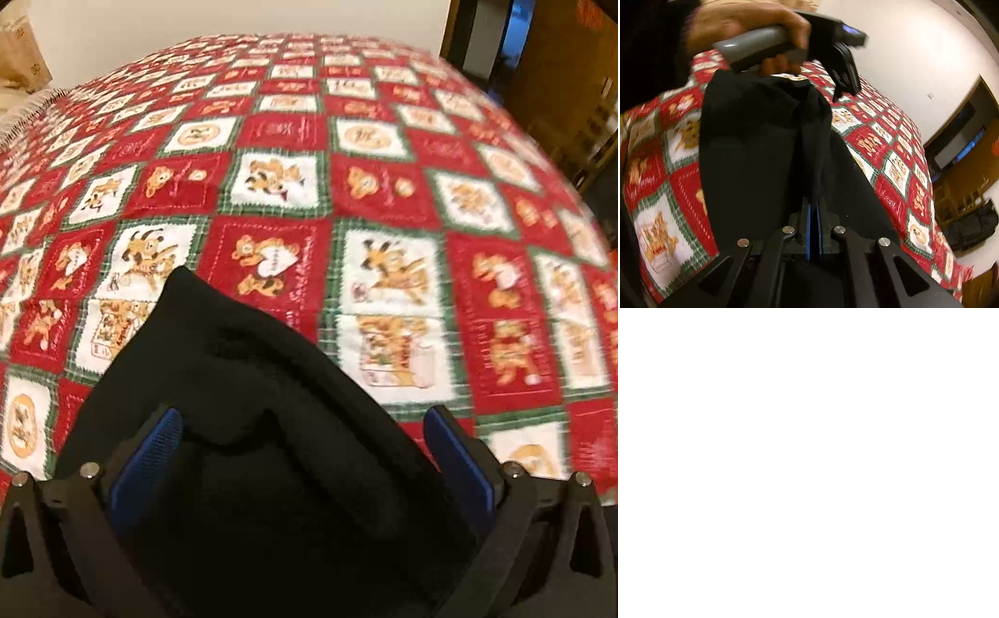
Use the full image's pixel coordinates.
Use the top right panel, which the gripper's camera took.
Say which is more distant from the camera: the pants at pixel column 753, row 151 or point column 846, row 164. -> point column 846, row 164
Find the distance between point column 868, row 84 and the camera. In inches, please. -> around 41.5 inches
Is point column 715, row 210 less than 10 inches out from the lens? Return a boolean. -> true
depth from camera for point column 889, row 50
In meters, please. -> around 1.390 meters
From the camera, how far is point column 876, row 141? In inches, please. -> around 13.5 inches
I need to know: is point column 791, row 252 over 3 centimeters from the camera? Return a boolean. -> true
